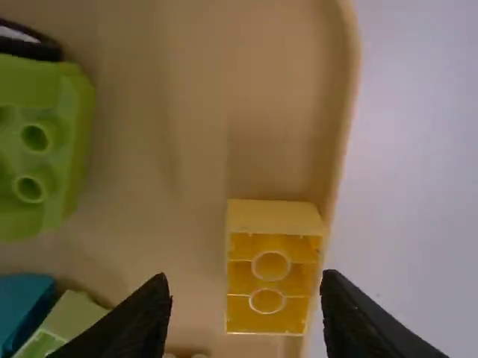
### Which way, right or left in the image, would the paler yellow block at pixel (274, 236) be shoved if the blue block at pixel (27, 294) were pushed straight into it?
Right

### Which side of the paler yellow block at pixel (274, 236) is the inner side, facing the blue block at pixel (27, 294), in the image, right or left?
Left

